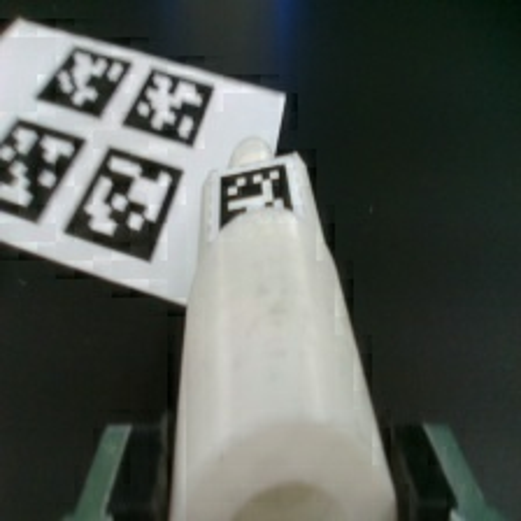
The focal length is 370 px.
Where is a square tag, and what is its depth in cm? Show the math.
Position in the image: (126, 208)
Endpoints: (89, 189), (166, 217)
Size in pixels = sqrt((166 - 89)**2 + (217 - 189)**2) = 82 px
True size ~ 3.9 cm
Distance from the camera = focal length * true size / size in pixels = 370 * 3.9 / 82 = 17.6 cm
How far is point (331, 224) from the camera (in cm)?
17.7
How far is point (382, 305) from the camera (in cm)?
15.6
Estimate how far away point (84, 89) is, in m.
0.219
